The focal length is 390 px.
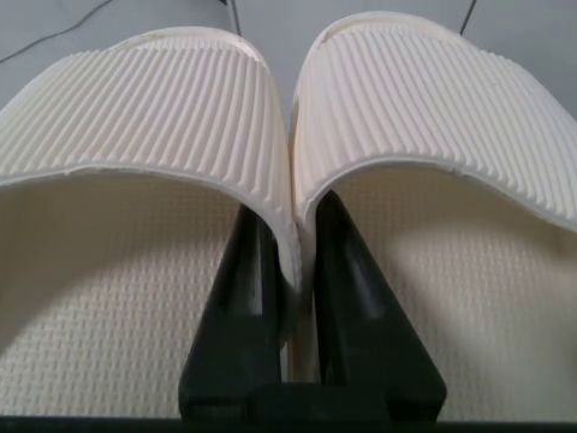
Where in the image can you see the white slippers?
[120,181]

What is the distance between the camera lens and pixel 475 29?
16.81 inches

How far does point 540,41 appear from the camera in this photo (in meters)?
0.384

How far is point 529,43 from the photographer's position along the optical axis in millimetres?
394

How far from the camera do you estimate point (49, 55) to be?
93.9 cm
